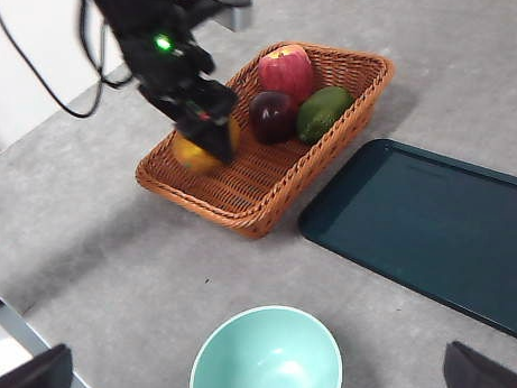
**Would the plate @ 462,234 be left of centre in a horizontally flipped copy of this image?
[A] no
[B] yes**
B

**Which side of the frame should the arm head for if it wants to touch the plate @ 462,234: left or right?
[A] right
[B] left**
A

